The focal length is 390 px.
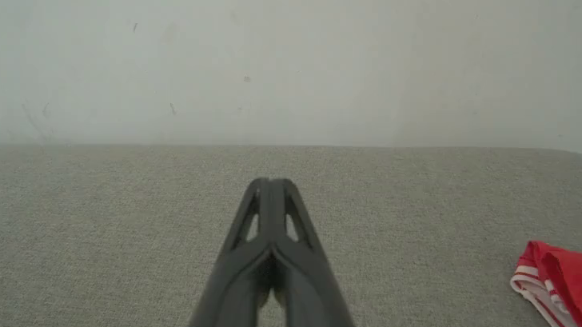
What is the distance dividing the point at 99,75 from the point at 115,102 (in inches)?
1.92

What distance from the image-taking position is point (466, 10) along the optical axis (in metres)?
0.481

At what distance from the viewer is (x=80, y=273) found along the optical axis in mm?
295

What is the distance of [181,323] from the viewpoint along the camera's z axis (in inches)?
10.16

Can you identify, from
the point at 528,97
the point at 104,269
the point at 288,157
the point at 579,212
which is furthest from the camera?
the point at 528,97

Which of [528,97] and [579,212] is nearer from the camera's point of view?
[579,212]

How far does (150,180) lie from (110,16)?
28.1 centimetres

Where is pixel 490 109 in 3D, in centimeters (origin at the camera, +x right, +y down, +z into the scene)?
(27.4, -7.4, 55.1)

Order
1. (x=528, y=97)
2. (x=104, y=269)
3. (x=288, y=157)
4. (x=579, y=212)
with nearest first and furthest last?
(x=104, y=269) → (x=579, y=212) → (x=288, y=157) → (x=528, y=97)

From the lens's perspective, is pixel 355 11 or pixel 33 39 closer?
pixel 355 11

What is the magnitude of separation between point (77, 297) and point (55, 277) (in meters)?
0.030

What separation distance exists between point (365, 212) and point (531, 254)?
0.411 feet

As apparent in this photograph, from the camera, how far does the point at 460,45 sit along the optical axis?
1.660ft

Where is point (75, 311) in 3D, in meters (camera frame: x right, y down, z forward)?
(-0.147, 0.101, 0.267)

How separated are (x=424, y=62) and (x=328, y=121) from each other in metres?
0.155

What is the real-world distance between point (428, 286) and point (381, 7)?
34.9 cm

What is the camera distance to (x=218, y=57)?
55.5 cm

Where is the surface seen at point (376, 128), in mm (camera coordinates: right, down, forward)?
(125, -52, 587)

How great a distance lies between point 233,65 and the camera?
0.558 m

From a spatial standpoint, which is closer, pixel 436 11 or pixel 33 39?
pixel 436 11

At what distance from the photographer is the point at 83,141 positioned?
669 mm

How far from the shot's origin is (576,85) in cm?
51.7

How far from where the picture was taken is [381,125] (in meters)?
0.585
